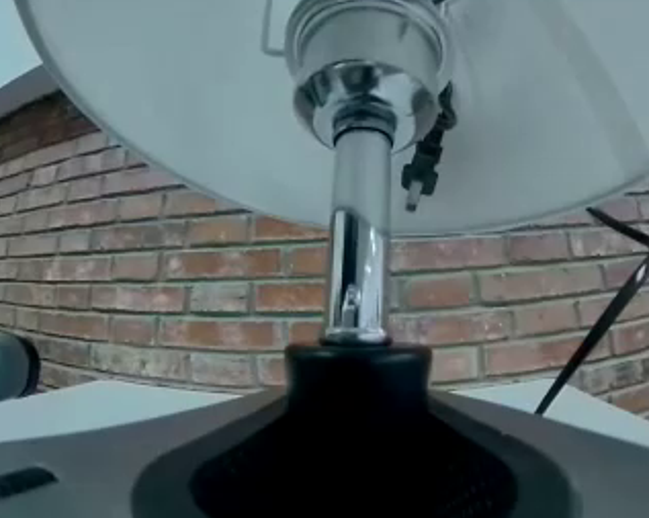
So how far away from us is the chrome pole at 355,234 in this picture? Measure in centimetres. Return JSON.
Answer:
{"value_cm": 8.6}
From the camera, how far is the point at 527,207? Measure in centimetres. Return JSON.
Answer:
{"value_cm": 13.2}
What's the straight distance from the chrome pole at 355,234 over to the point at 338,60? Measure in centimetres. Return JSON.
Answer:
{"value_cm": 5.2}
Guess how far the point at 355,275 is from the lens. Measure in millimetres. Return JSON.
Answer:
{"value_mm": 84}
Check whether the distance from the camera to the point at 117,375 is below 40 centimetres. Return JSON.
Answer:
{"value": false}
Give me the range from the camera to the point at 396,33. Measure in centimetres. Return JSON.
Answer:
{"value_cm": 8.0}
